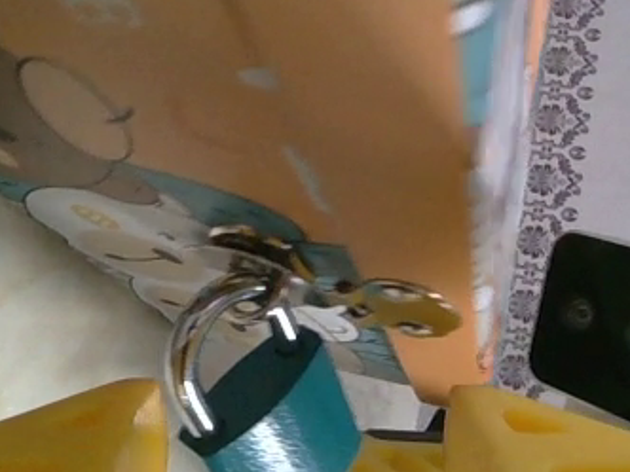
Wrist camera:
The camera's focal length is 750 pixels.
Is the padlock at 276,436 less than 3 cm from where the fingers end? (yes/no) Yes.
